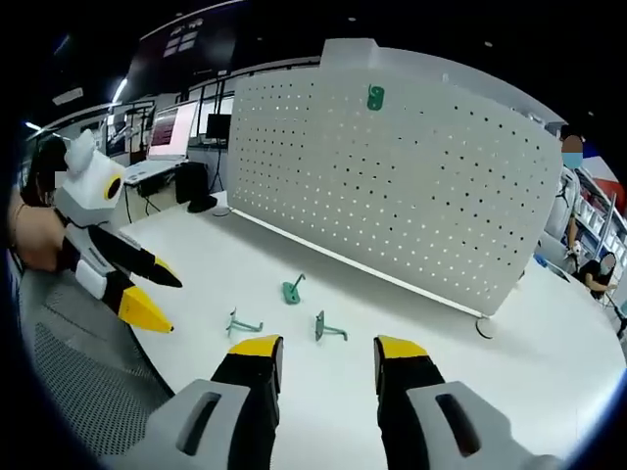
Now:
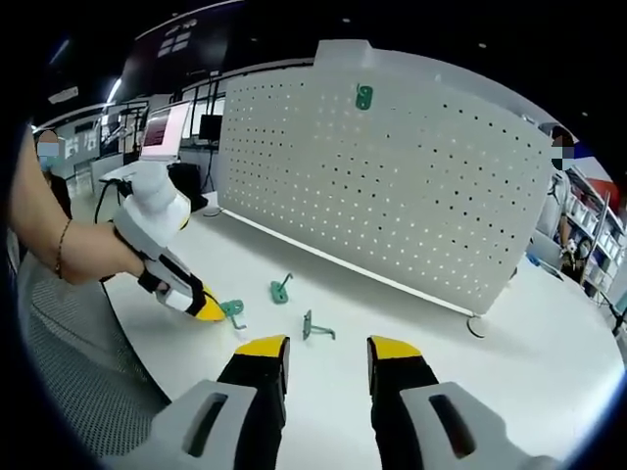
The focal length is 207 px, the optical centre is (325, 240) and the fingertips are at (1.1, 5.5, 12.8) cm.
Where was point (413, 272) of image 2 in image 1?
[424, 273]
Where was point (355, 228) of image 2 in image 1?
[366, 229]
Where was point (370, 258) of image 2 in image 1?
[381, 260]
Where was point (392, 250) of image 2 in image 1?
[403, 251]
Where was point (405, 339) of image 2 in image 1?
[412, 339]
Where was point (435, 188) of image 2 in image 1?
[445, 190]
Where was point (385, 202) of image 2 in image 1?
[396, 203]
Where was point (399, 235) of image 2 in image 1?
[410, 236]
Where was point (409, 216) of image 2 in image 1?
[419, 218]
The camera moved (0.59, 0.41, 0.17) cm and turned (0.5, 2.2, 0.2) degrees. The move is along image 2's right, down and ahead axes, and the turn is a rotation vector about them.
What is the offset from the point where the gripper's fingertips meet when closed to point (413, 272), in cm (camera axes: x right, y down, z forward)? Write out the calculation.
Match in image 1: (424, 273)
Lens distortion: small
Without the rotation = (424, 273) rotated by (-0.5, -2.2, -0.2) degrees = (415, 274)
Disparity in x = 415 − 413 = 2 px, too small to triangulate
Depth ≈ 35.2 cm
Right of the camera ≈ 16.1 cm
Down from the camera ≈ 5.9 cm
Offset = (right, down, depth) − fingertips = (16.1, 5.9, 35.2) − (1.1, 5.5, 12.8) = (15.0, 0.4, 22.4) cm
Would closing now pinch that exact spot? no
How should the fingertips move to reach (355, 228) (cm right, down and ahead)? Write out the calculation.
Match in image 1: (366, 229)
Lens distortion: small
Without the rotation = (366, 229) rotated by (-0.5, -2.2, -0.2) degrees = (358, 231)
Disparity in x = 358 − 355 = 3 px, too small to triangulate
Depth ≈ 37.4 cm
Right of the camera = (x − centre x) × depth ÷ focal length = (355 − 325) × 37.4 ÷ 207 = 5.4 cm
Down from the camera = (y − centre y) × depth ÷ focal length = (228 − 240) × 37.4 ÷ 207 = -2.2 cm
Offset = (right, down, depth) − fingertips = (5.4, -2.2, 37.4) − (1.1, 5.5, 12.8) = (4.3, -7.7, 24.6) cm
Would closing now pinch that exact spot? no
